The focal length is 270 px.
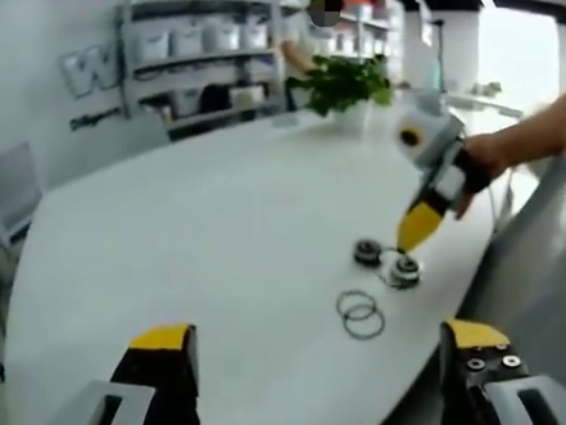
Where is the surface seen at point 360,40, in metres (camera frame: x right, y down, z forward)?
(1.016, -2.389, 3.139)

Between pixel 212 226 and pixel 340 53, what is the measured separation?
3.582m

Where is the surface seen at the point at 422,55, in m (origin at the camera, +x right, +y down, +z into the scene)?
(2.592, -2.978, 4.061)

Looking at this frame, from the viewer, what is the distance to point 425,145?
272mm

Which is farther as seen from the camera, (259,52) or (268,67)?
(268,67)

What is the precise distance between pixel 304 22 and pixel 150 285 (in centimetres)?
177.7

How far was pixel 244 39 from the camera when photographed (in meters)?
2.155

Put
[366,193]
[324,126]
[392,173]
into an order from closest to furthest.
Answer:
[366,193] → [392,173] → [324,126]

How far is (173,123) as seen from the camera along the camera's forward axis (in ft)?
6.862

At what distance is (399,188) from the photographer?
0.540m

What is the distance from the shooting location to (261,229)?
1.481ft

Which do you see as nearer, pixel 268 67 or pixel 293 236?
pixel 293 236

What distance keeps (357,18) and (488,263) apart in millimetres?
3791

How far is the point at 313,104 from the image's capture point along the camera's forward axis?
3.108 feet

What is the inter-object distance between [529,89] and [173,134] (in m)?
5.537

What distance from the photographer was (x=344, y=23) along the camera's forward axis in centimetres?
309.4

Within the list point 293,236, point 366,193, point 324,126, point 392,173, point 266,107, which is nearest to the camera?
point 293,236

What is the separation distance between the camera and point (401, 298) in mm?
287

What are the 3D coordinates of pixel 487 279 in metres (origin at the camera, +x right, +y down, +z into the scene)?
(0.282, 0.099, 0.297)

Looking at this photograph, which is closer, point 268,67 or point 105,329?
point 105,329

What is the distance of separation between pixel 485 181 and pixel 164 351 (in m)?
0.357

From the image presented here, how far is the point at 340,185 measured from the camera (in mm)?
572

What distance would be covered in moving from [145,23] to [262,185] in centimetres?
252.7
